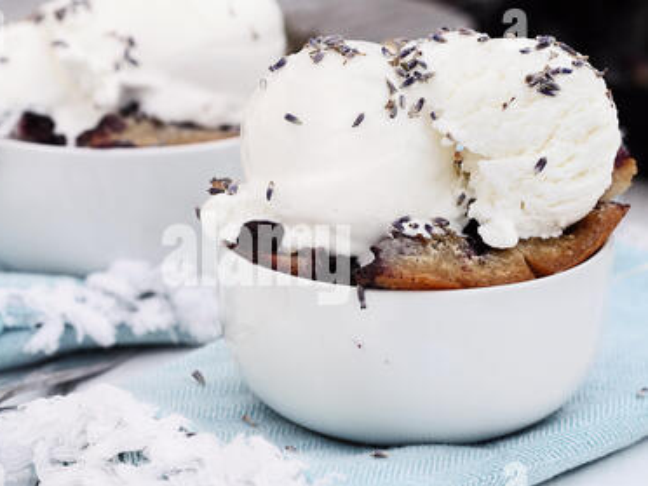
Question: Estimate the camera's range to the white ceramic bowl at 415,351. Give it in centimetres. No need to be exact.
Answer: Roughly 43 cm.

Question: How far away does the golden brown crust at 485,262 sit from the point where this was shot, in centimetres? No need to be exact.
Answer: 43 cm.

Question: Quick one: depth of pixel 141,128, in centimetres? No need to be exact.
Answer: Around 58 cm.

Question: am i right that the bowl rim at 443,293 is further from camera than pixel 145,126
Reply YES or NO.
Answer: NO

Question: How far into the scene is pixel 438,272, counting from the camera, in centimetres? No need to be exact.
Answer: Somewhere near 43 cm.

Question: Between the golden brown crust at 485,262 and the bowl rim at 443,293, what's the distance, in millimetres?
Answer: That's roughly 17 mm.

